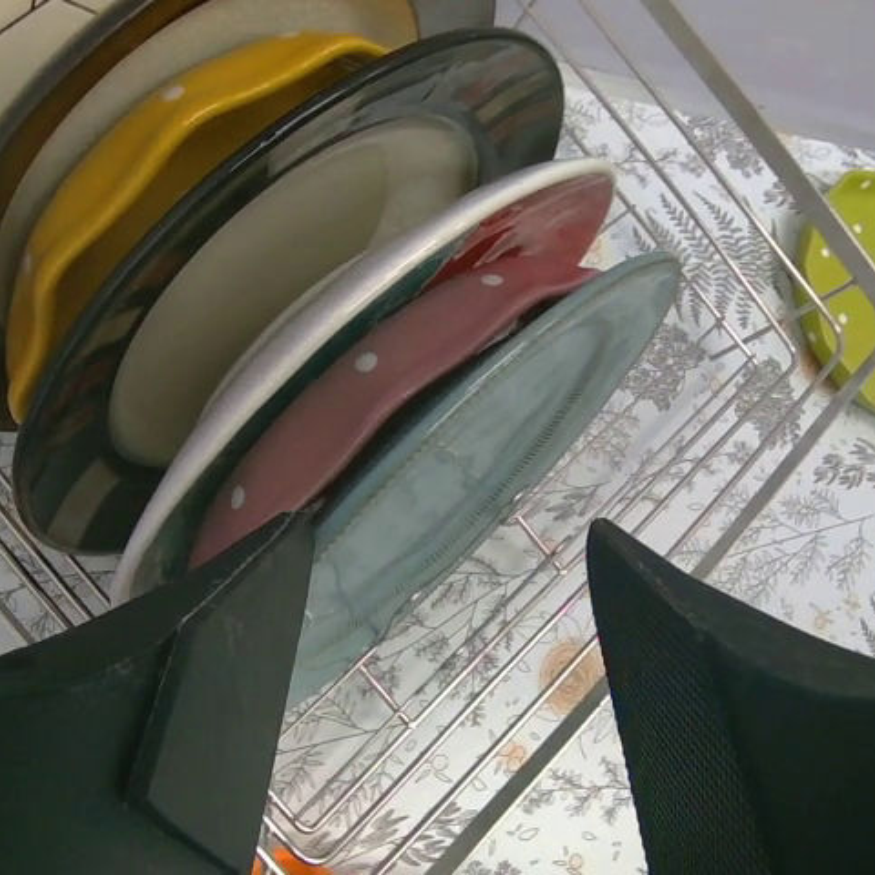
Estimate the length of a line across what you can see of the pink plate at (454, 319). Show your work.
Real size ≈ 12.9 cm
Opposite edges: (199, 530), (540, 257)
Size in pixels = sqrt((540 - 199)^2 + (530 - 257)^2) = 437 px
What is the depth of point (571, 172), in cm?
18.2
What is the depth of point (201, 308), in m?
0.19
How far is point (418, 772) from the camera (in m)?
0.35
